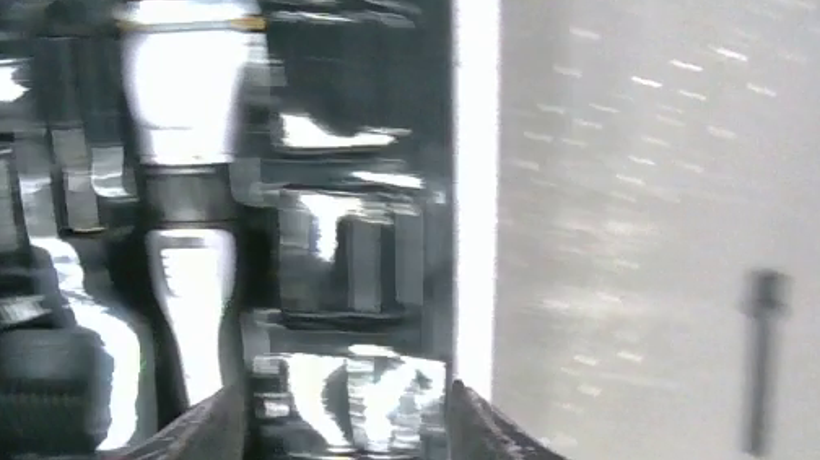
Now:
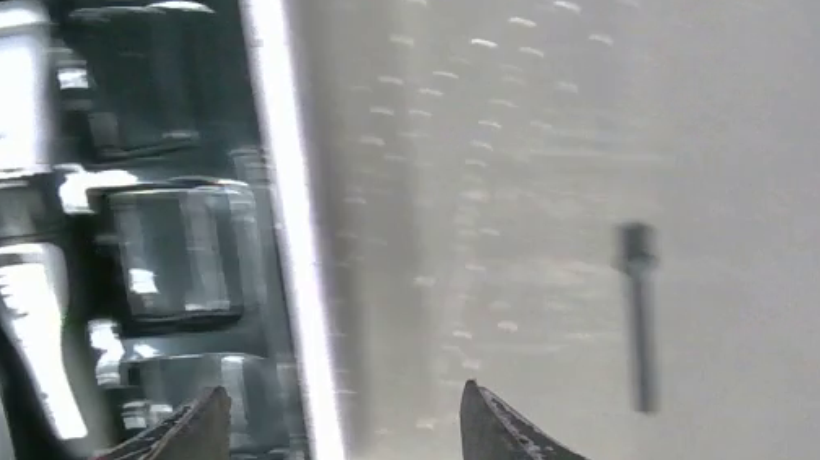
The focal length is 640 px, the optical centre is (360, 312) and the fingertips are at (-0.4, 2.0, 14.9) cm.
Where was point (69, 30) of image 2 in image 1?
[268, 30]
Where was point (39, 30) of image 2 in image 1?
[240, 27]
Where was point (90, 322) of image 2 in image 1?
[249, 311]
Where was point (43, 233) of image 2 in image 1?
[215, 220]
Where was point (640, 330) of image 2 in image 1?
[760, 376]
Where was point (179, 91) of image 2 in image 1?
[367, 99]
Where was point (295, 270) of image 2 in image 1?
[459, 283]
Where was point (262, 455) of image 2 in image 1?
[396, 458]
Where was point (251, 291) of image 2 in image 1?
[414, 299]
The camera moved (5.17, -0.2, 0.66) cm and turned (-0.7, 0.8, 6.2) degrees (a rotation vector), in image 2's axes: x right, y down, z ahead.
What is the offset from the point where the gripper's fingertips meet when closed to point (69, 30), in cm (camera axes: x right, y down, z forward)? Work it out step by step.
In image 1: (268, 30)
Lens distortion: small
Corrected for the turn = (268, 30) rotated by (0.7, -0.8, -6.2) degrees = (228, 32)
Disparity in x = 228 - 69 = 159 px
Pixels from centre = 228 - 360 = -132 px
Depth = (focal length * move right - pixels from centre * move ahead) / disparity = (640 * 5.17 - (-132) * 0.66) / 159 = (3308.8 - (-87.12)) / 159 = 3395.92 / 159 = 21.4 cm
Right of the camera: about -9.9 cm
Down from the camera: about -9.6 cm
From the fingertips = (right, down, depth) - fingertips = (-9.9, -9.6, 21.4) - (-0.4, 2.0, 14.9) = (-9.5, -11.6, 6.5) cm
Between the fingers? no
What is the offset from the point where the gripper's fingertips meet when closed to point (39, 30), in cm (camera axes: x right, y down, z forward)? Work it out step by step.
In image 1: (240, 27)
Lens distortion: small
Corrected for the turn = (240, 27) rotated by (0.7, -0.8, -6.2) degrees = (199, 32)
Disparity in x = 199 - 39 = 160 px
Pixels from centre = 199 - 360 = -161 px
Depth = (focal length * move right - pixels from centre * move ahead) / disparity = (640 * 5.17 - (-161) * 0.66) / 160 = (3308.8 - (-106.26)) / 160 = 3415.06 / 160 = 21.3 cm
Right of the camera: about -10.8 cm
Down from the camera: about -9.6 cm
From the fingertips = (right, down, depth) - fingertips = (-10.8, -9.6, 21.3) - (-0.4, 2.0, 14.9) = (-10.4, -11.6, 6.4) cm
Between the fingers? no
